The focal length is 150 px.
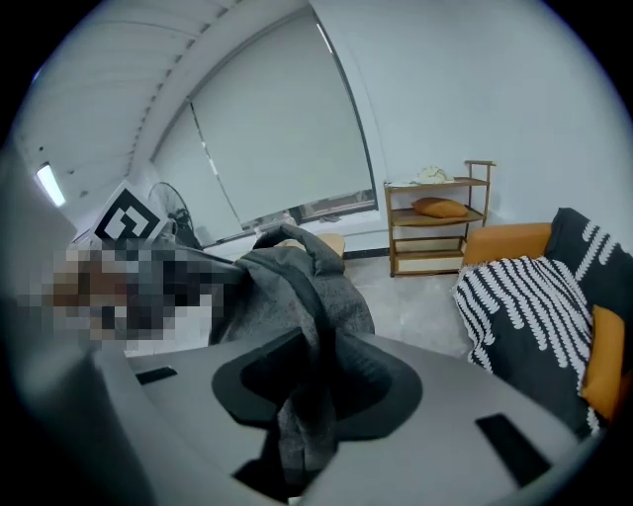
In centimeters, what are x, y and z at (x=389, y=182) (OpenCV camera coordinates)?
(63.9, -62.0, 118.6)

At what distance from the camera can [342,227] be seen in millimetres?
1560

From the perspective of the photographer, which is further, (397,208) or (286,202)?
(286,202)

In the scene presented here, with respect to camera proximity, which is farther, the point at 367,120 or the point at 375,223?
the point at 375,223

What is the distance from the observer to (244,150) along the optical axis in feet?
5.162

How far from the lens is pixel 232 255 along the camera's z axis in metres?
2.431

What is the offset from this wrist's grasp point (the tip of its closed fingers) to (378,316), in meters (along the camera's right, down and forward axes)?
(0.472, 0.436, 0.937)

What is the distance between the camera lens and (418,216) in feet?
3.368

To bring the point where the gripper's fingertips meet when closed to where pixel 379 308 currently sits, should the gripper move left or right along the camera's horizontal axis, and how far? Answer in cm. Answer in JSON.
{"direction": "right", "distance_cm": 49.9}

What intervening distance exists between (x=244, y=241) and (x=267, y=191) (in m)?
0.892

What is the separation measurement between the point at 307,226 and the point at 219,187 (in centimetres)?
153.7

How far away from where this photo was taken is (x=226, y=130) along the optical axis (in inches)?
57.63

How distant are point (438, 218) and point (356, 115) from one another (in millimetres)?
1187

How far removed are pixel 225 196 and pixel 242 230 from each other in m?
0.617

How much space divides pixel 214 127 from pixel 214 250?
82.75 inches

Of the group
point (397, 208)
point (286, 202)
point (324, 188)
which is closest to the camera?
point (397, 208)

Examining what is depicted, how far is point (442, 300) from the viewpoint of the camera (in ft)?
3.064

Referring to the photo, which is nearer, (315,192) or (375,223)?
(375,223)

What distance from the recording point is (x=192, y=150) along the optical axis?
1715mm

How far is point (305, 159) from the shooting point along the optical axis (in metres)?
1.484

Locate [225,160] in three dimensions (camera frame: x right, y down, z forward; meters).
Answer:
(-1.270, -1.271, 1.705)

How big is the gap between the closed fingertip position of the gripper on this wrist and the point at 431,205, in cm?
127.2

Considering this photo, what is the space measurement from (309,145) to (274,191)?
700 mm

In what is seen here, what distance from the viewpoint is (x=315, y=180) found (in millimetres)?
1586

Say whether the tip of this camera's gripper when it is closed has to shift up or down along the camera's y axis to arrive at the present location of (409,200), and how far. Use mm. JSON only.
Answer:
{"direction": "up", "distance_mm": 511}

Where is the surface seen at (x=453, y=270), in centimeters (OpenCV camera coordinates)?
(119.9, 15.8, 105.0)

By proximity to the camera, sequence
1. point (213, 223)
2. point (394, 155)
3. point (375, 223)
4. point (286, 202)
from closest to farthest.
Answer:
point (394, 155) < point (375, 223) < point (286, 202) < point (213, 223)
